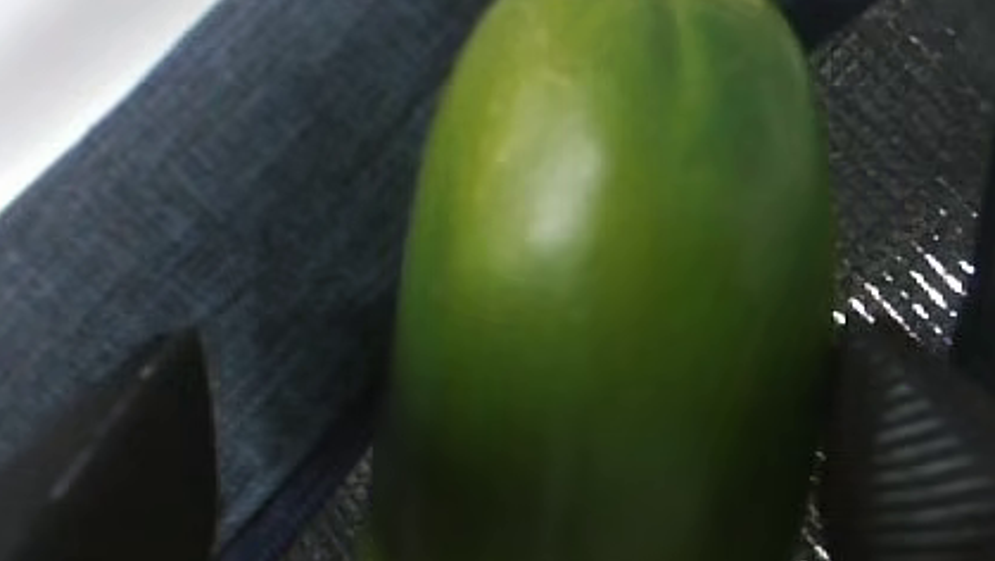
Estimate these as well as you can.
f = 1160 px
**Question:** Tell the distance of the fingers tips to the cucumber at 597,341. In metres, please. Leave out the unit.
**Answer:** 0.017

